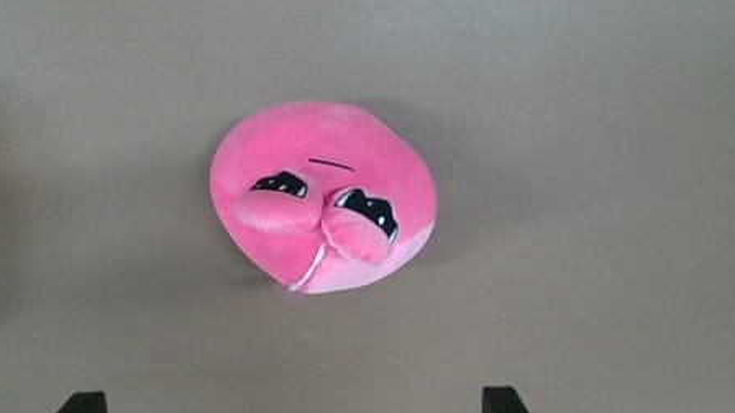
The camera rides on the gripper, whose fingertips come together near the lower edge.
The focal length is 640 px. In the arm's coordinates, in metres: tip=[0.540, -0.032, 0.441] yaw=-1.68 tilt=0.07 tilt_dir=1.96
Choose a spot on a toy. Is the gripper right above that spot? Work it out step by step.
Toy: pixel (325, 199)
Going straight down, the gripper lands at: (343, 196)
Offset right in the image ≈ -0.014 m
Offset up in the image ≈ -0.005 m
Image right, in the arm's axes = (cos(yaw), sin(yaw)) = (cos(-1.68), sin(-1.68)) = (-0.109, -0.994)
Image up, in the arm's axes = (-sin(yaw), cos(yaw)) = (0.994, -0.109)
Move = offset right × image right + offset up × image up = -0.014 × (-0.109, -0.994) + (-0.005) × (0.994, -0.109) = (-0.003, 0.014) m
Target = tip + move = (0.540, -0.032) + (-0.003, 0.014) = (0.537, -0.018) m
Distance to move = √((-0.003)² + 0.014²) = 0.014 m
Lined up (within 0.02 m)? 0.014 < 0.02, so yes
